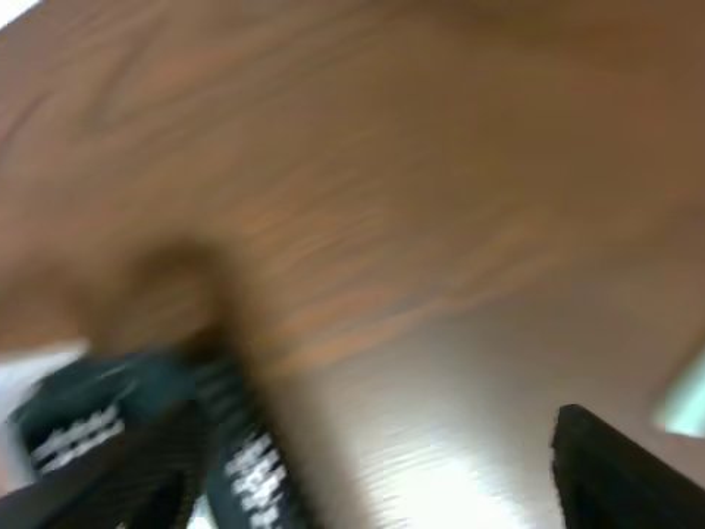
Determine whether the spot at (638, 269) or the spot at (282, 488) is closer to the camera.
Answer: the spot at (638, 269)
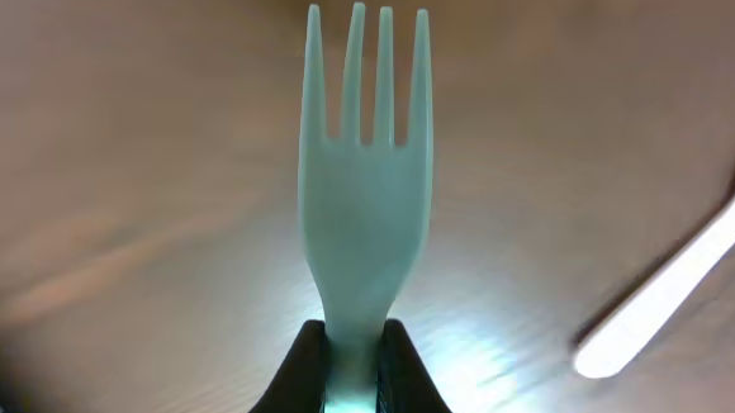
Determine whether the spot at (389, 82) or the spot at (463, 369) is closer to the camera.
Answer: the spot at (389, 82)
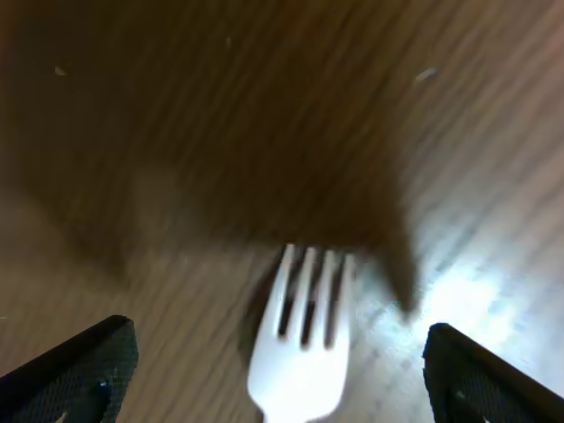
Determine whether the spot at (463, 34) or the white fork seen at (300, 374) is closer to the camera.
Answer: the spot at (463, 34)
